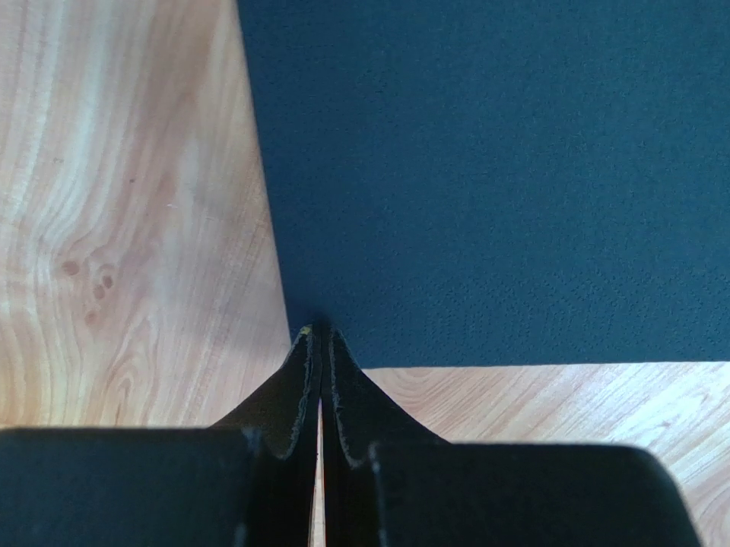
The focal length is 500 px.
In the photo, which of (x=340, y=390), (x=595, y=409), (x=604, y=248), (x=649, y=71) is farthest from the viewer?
(x=595, y=409)

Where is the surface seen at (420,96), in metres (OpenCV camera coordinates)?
(0.013, -0.041, 0.117)

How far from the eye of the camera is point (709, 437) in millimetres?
179

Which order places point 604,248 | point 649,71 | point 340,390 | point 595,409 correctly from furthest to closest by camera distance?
1. point 595,409
2. point 604,248
3. point 649,71
4. point 340,390

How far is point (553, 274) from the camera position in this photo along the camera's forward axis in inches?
5.61

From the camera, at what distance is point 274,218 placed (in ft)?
0.43

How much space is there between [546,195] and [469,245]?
0.02m

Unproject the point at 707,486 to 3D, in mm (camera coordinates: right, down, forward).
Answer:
(127, 80, 193)

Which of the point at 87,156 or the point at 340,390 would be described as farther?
the point at 87,156

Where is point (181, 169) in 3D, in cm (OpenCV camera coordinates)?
(-4.8, -2.7, 12.5)

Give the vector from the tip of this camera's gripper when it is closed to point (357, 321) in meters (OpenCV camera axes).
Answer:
(0.010, -0.006, 0.002)

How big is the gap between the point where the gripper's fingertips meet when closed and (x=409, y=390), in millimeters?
38

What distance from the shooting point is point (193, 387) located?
166mm

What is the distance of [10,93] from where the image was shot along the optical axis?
4.48 inches

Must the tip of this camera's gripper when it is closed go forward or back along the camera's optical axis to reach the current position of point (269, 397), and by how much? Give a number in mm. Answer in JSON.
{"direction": "back", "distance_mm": 59}

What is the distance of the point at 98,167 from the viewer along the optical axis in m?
0.12

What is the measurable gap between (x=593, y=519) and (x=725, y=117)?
124mm

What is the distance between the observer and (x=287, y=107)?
11.7 cm

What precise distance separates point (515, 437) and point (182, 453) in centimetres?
16.8

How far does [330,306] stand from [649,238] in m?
0.09

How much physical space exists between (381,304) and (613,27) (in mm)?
87

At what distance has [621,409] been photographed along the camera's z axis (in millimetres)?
171

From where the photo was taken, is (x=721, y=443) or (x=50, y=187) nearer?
(x=50, y=187)

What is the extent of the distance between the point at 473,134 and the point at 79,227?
0.11m

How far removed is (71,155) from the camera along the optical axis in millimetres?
122

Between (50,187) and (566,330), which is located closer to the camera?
(50,187)

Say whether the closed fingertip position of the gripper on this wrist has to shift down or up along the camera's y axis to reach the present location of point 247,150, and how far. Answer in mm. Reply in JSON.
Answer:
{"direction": "up", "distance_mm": 52}
